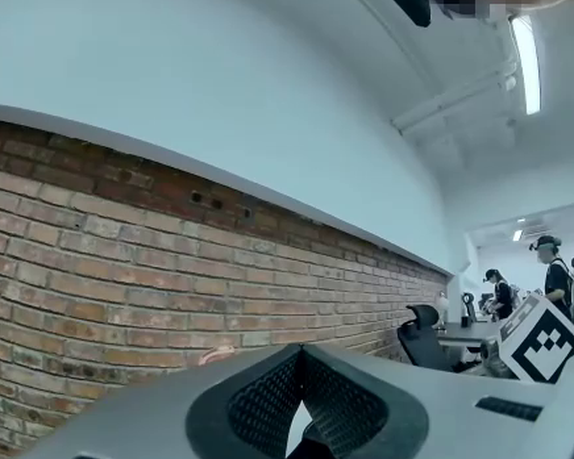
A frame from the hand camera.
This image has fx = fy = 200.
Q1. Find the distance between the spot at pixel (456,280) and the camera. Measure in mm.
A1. 2238 mm.

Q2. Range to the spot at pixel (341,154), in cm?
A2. 106 cm.

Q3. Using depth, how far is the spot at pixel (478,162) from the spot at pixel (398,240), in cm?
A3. 304 cm.

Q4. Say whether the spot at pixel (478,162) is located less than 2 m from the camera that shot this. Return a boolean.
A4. False

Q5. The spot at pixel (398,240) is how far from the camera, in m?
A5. 1.26 m.

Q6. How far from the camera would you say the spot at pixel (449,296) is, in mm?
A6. 2219 mm.

